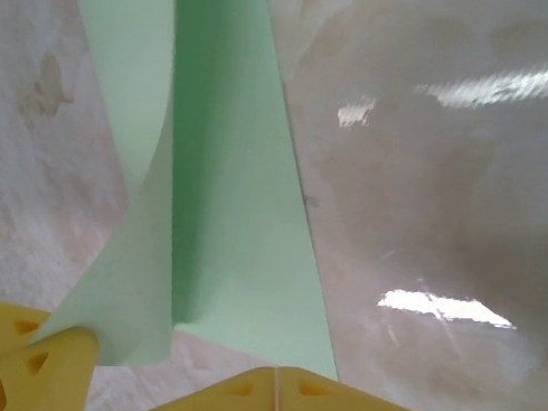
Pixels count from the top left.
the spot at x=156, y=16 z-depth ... 0.150 m
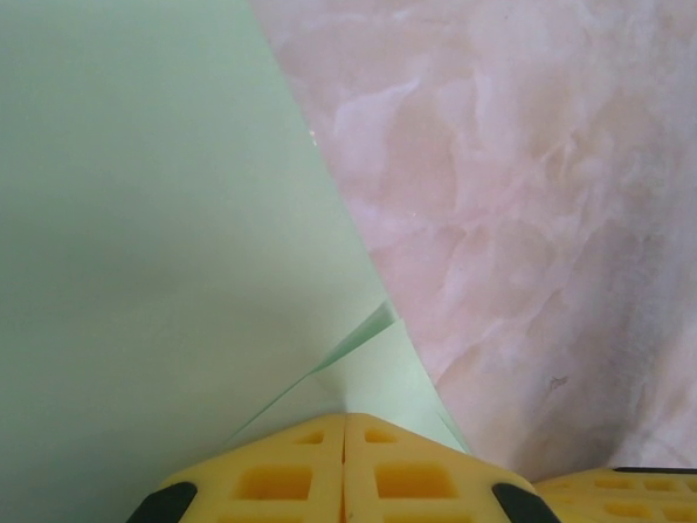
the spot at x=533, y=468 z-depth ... 0.144 m
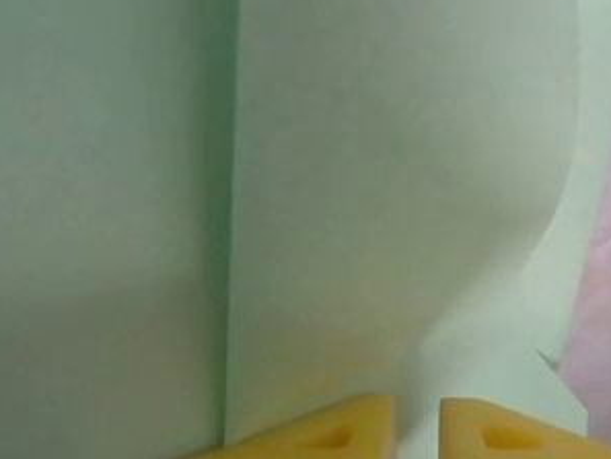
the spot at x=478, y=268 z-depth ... 0.092 m
